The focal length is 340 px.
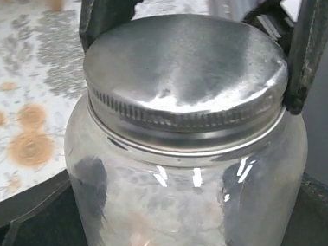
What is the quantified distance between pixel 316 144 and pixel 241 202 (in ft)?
1.61

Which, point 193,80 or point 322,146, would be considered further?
point 322,146

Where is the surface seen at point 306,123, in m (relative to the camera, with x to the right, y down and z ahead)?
(0.231, 0.001, 0.532)

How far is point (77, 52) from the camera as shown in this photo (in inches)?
18.76

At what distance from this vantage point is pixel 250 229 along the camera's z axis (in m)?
0.09

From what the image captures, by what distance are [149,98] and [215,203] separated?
2.8 cm

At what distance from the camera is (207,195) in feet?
0.25

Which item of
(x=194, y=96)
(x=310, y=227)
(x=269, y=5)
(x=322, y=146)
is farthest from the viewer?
(x=322, y=146)

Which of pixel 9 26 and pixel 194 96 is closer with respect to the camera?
pixel 194 96

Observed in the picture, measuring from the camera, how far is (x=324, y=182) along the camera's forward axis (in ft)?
1.59

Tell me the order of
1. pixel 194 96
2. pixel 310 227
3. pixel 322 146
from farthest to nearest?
pixel 322 146
pixel 310 227
pixel 194 96

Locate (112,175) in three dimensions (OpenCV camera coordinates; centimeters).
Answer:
(-1.2, 1.2, 8.2)

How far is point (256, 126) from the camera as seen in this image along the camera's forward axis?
0.247 ft

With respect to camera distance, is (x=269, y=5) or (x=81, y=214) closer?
(x=81, y=214)

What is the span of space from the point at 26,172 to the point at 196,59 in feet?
1.13

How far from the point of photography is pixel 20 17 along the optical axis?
0.48 m

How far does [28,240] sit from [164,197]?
34 millimetres

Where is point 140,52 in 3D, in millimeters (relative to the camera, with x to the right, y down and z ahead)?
(-6, -18, 85)

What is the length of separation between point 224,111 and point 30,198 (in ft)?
0.20

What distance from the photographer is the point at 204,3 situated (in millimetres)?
603

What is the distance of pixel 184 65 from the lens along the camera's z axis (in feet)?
0.26

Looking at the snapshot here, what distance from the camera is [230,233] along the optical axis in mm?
83
